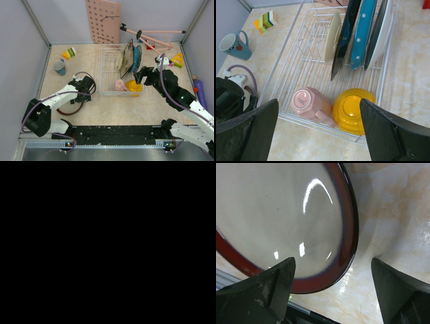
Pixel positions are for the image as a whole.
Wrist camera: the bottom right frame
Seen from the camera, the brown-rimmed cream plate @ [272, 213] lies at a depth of 0.161 m.
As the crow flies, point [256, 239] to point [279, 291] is 0.104 m.
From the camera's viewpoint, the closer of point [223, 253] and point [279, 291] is point [279, 291].
